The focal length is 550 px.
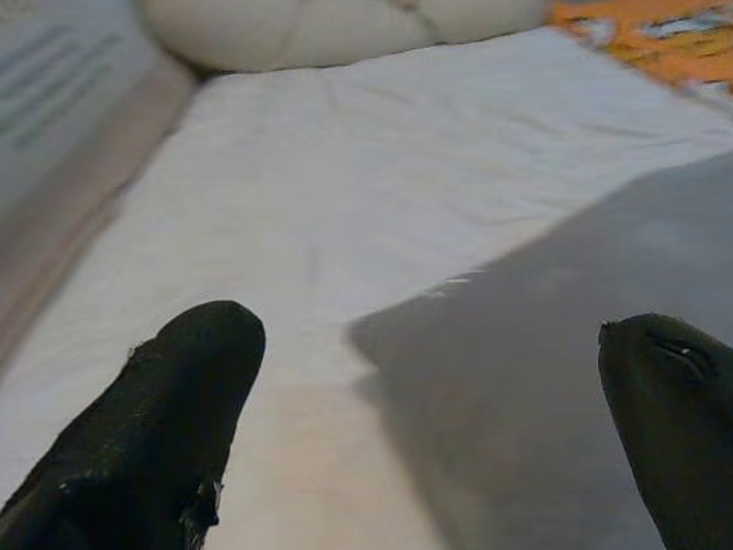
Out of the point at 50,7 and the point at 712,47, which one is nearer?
the point at 50,7

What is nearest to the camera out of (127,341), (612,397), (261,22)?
(612,397)

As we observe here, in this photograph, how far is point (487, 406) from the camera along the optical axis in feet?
0.709

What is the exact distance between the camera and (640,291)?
205 mm

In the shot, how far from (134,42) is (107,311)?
0.554 m

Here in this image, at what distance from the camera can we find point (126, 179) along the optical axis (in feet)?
2.264

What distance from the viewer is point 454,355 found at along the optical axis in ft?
0.800

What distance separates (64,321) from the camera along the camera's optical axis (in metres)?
0.467

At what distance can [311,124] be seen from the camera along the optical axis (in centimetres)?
78.2

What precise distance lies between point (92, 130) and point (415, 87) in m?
0.456

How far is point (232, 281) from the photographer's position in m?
0.488

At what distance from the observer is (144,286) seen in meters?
0.498

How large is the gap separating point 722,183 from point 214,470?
26.1 cm

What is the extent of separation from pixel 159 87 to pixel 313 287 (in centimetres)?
56.7

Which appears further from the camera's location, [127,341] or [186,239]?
[186,239]

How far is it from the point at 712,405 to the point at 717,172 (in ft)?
0.774

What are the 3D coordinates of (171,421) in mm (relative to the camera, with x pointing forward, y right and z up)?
(67, -24, -18)

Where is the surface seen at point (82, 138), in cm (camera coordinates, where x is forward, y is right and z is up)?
(65.0, -32.9, 15.8)

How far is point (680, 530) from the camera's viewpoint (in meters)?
0.074

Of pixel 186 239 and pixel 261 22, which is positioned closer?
pixel 186 239

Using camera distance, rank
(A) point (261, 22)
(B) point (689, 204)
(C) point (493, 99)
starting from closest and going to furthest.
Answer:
(B) point (689, 204) < (C) point (493, 99) < (A) point (261, 22)

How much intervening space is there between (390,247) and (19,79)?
423mm

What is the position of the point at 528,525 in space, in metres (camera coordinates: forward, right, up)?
(0.187, 0.057, -0.088)
